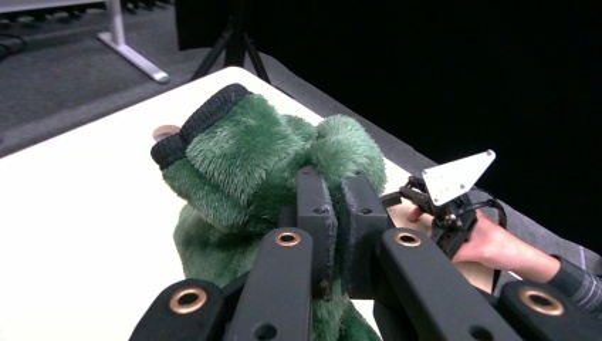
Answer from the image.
Can you tell if the point at (331,13) is closer to the camera than the point at (379,293)? (yes/no)
Answer:
no
In three-dimensional space, how far apart are the point at (217,61) and the point at (379,293)? Use centimeters. Round it. Reply in plain English.
Answer:
The segment joining the point at (217,61) and the point at (379,293) has a length of 183 cm.
From the camera, how far is the point at (81,30)? Use centimeters. Round it. Reply in plain English.
Answer:
The point at (81,30) sits 166 cm from the camera.
depth from camera for the point at (217,61)
Use centimeters. Round it. Reply in plain English.
Answer:
The point at (217,61) has a depth from the camera of 173 cm.
camera to the point at (482,115) distance pls
Use centimeters. Round it. Reply in plain English.
Answer:
The distance between the lens and the point at (482,115) is 95 cm.
i need the depth for the point at (335,39)
Use centimeters. Round it. Reply in plain English.
Answer:
The range from the camera to the point at (335,39) is 118 cm.
Now find how far the point at (81,30) is from the point at (335,39). Use centimeters. Round it. Reply in plain English.
Answer:
The distance of the point at (335,39) from the point at (81,30) is about 144 cm.
